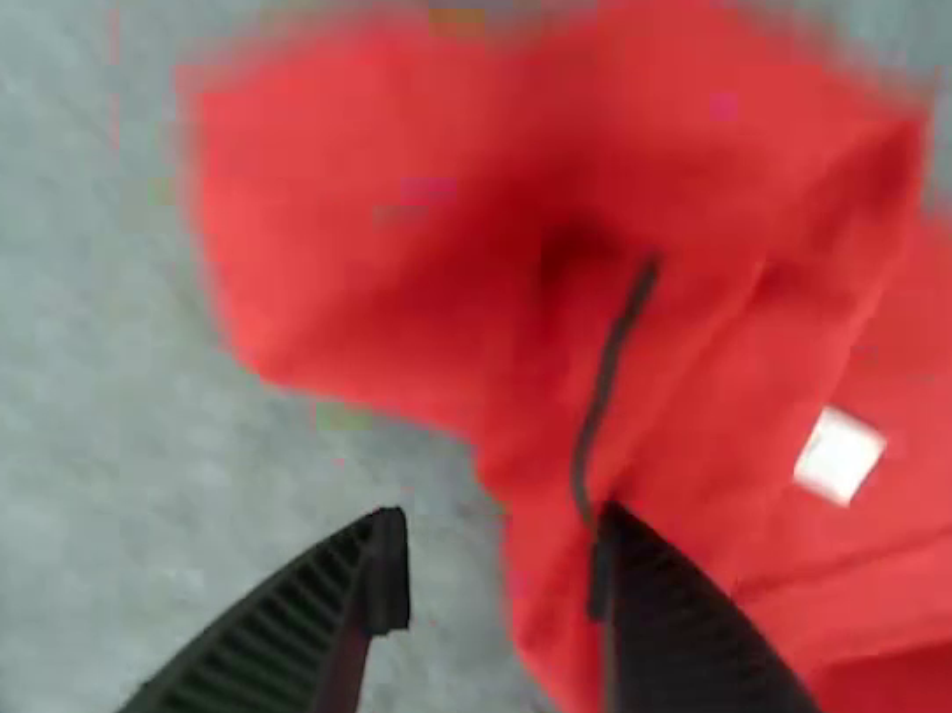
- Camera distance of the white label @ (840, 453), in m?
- About 0.17 m
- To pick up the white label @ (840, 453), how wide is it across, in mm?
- About 16 mm
